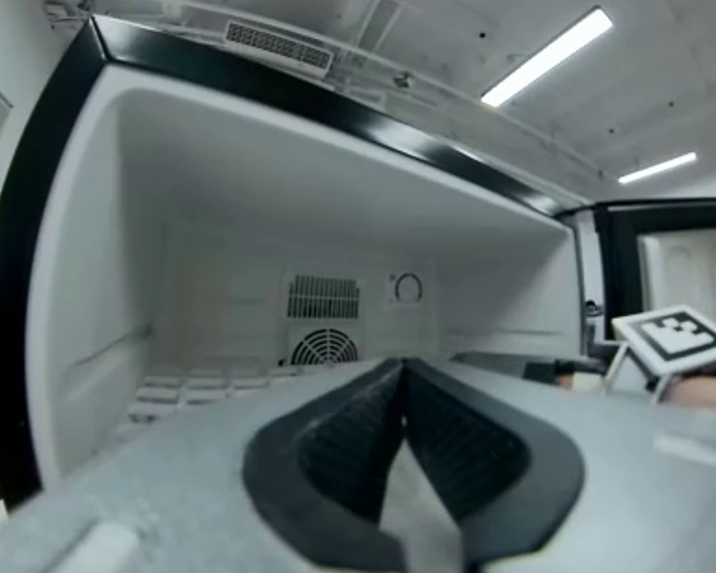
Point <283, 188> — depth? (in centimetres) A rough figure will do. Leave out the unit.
17
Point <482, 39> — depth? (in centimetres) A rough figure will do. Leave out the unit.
188
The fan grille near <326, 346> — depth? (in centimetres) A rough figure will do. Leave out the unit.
33
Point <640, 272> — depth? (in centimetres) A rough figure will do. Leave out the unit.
20
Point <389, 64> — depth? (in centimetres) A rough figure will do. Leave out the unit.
183
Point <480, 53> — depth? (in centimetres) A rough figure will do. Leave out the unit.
205
